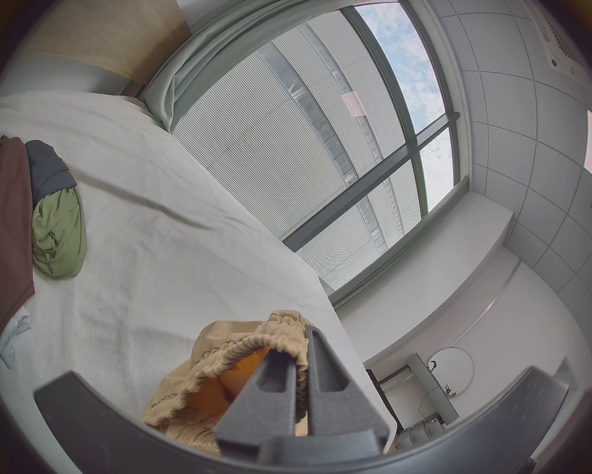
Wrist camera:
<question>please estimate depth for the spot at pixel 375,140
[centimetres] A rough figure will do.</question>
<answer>It's about 130 cm away.</answer>
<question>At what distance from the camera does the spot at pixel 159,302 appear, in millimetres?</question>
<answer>It's roughly 234 mm from the lens.</answer>
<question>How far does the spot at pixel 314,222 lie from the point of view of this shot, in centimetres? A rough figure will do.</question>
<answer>About 147 cm.</answer>
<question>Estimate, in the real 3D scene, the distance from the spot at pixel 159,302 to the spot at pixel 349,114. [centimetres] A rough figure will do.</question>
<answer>approx 154 cm</answer>
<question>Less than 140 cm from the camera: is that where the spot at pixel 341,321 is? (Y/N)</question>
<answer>N</answer>
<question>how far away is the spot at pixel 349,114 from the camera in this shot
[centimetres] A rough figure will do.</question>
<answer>Approximately 110 cm.</answer>
